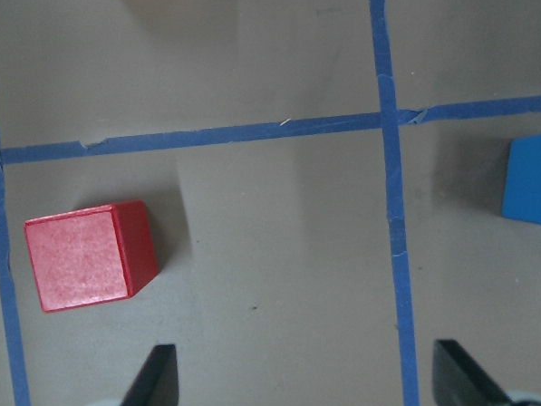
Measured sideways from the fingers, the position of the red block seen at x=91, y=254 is 0.103 metres left.
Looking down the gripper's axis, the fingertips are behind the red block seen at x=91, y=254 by 0.055 metres.
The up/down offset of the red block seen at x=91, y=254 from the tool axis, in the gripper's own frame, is 0.024 metres up.
